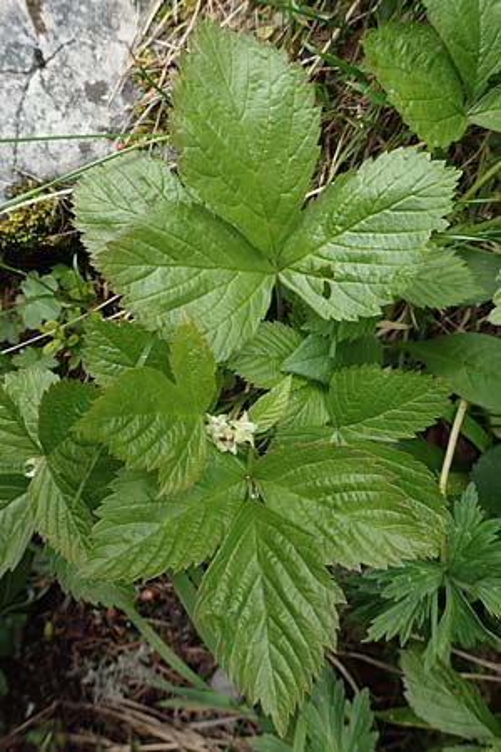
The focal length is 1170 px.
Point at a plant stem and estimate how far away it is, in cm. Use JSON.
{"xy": [453, 445], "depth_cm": 41.4}
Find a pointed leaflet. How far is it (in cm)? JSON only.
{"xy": [246, 132], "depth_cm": 35.2}
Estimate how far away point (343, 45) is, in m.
0.42
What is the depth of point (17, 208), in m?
0.43
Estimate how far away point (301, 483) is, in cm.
34.4
